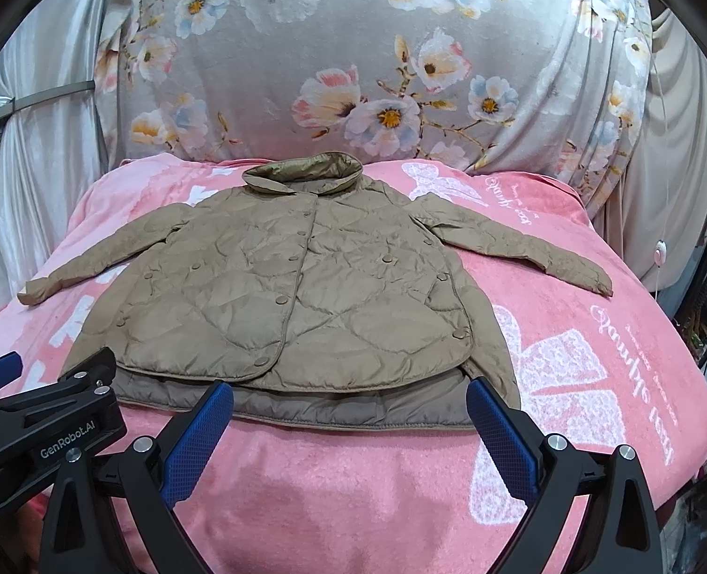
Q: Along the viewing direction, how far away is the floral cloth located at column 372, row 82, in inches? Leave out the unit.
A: 24.8
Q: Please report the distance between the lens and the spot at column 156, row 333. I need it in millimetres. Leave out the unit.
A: 251
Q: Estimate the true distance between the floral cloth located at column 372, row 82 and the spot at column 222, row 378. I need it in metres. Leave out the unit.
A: 0.762
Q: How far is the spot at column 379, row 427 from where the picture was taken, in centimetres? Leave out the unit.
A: 21.4
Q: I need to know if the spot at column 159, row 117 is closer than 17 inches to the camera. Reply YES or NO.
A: NO.
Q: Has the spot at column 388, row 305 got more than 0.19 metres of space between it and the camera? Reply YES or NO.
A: YES.
